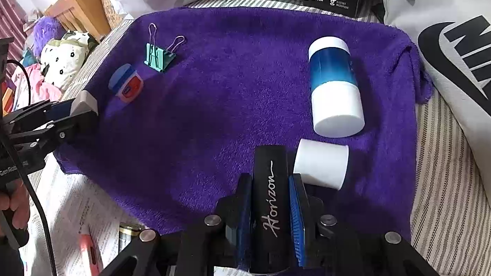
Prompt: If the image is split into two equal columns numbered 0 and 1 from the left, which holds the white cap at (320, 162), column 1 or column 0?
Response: column 1

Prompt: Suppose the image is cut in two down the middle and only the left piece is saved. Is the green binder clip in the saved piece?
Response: yes

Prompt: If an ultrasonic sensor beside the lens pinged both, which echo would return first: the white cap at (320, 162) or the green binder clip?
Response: the white cap

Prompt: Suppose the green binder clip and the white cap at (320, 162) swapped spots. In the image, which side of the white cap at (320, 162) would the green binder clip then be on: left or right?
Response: right

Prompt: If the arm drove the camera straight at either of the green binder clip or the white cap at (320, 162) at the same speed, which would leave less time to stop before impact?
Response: the white cap

